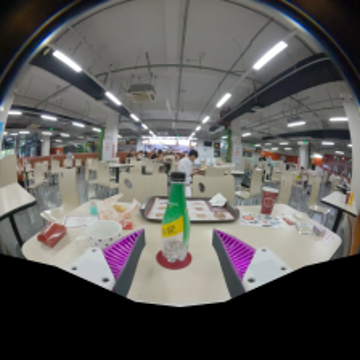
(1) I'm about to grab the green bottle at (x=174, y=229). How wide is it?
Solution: 4.7 cm
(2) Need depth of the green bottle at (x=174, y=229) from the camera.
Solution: 26.4 cm
